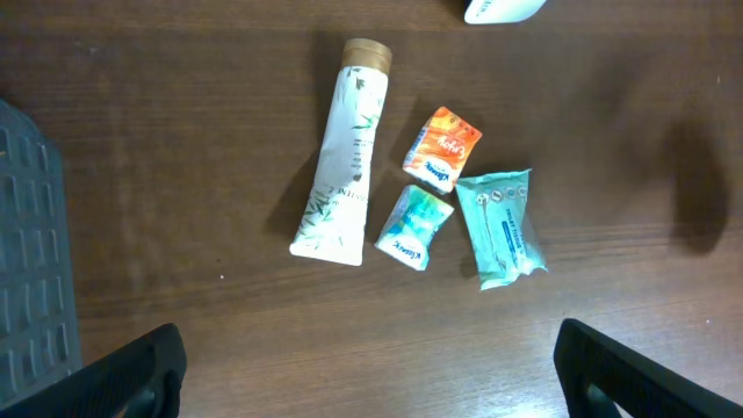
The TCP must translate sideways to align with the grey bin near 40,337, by 9.2 in to the left.
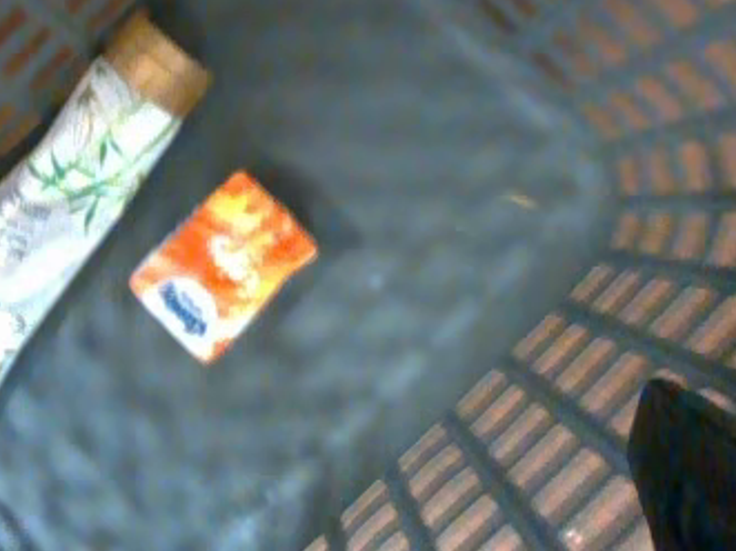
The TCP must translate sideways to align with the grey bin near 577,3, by 4.5 in to the right.
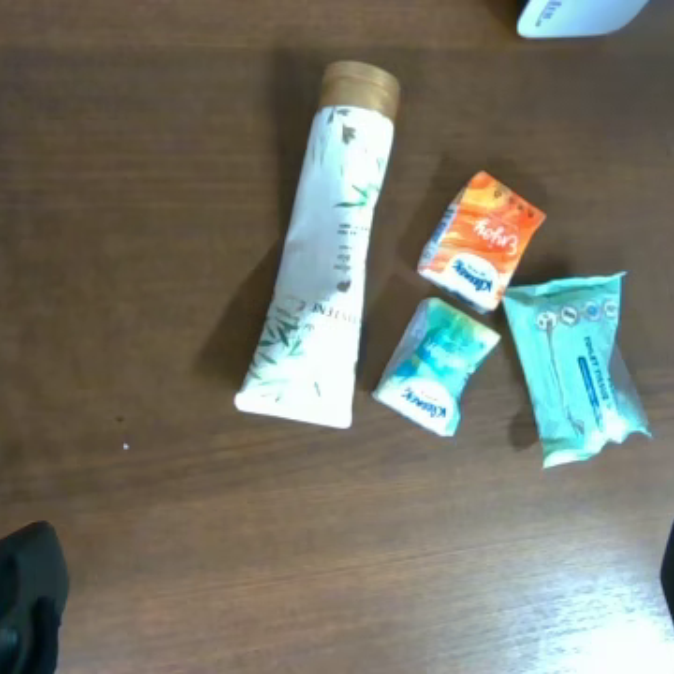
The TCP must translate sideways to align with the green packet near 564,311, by 4.9 in to the right.
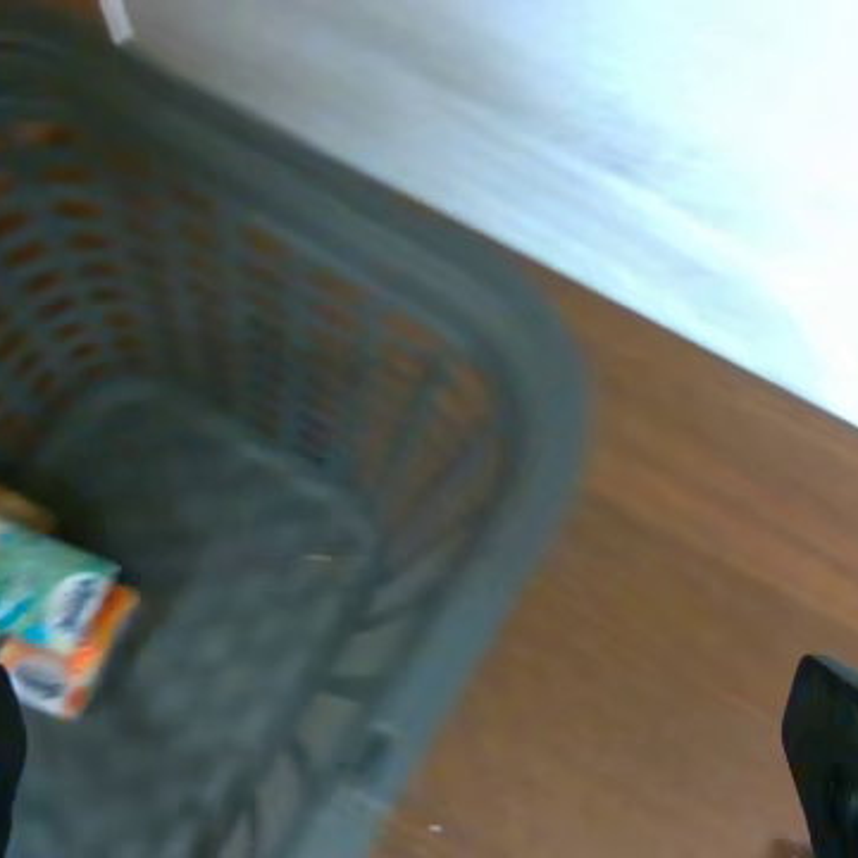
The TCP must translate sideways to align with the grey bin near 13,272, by 7.6 in to the left.
